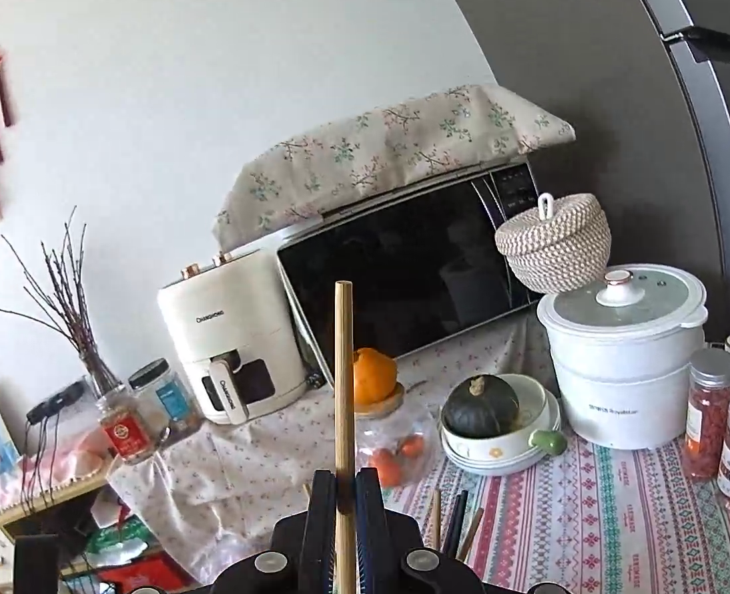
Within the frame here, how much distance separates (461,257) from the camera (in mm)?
671

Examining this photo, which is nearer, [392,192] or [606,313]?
[606,313]

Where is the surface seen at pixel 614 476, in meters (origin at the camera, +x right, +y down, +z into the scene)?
(0.313, 0.203, 0.404)

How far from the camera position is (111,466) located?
2.373 ft

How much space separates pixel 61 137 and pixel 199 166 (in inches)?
16.85

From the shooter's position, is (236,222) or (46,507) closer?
(236,222)

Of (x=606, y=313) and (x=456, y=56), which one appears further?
(x=456, y=56)

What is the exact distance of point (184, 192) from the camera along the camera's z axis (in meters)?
0.887

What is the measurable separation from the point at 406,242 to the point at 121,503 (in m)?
0.886

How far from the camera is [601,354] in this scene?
0.402 meters

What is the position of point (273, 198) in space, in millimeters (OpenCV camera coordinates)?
(-130, -146, 580)

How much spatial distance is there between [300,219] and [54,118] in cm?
85.6

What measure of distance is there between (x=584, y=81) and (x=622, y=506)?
69.8 cm

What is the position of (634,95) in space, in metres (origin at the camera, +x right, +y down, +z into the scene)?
(0.435, -0.356, 0.511)

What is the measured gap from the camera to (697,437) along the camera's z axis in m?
0.321

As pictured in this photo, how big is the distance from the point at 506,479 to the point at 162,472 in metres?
0.643

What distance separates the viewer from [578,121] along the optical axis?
688 mm

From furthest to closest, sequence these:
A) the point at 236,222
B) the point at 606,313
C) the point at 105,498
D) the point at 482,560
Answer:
1. the point at 105,498
2. the point at 236,222
3. the point at 606,313
4. the point at 482,560

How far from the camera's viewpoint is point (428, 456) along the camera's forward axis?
1.912 ft

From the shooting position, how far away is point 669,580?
0.789 feet

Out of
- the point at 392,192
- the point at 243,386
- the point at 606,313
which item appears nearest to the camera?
the point at 606,313

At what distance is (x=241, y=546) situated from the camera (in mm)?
653

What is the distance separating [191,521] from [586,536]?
746 millimetres
